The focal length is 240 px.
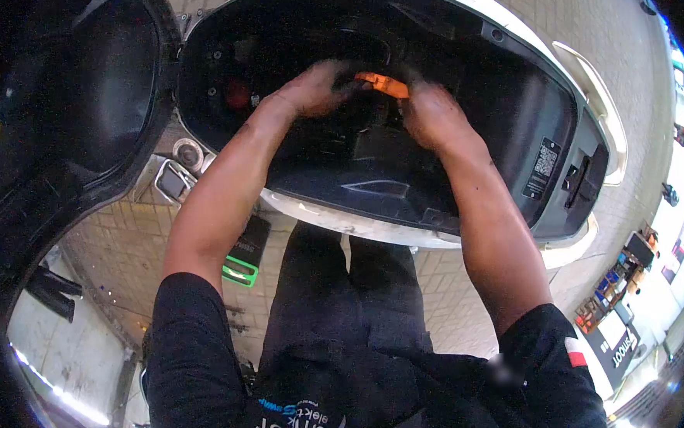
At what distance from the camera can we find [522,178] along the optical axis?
0.23 metres

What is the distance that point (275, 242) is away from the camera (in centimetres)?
140.3

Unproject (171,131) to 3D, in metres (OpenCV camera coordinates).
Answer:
(-0.783, -0.370, 0.833)

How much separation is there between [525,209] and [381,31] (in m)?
0.34

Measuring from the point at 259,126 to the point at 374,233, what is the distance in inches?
8.29

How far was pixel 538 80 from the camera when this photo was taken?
0.589 ft

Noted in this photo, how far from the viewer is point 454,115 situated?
23.0 centimetres

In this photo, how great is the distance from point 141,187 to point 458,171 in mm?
1397

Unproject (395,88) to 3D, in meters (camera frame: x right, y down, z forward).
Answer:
(0.077, -0.181, 0.305)

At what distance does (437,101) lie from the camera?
0.772 ft

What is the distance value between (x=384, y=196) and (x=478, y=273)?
16.0 cm

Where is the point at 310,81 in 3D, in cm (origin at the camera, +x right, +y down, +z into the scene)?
(-4.2, -17.1, 27.3)

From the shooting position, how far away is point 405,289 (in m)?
0.55

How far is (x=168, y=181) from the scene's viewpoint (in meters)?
0.96

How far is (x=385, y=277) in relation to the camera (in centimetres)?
56.2

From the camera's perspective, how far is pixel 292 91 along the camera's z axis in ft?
0.88

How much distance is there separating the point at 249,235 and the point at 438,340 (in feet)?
7.70
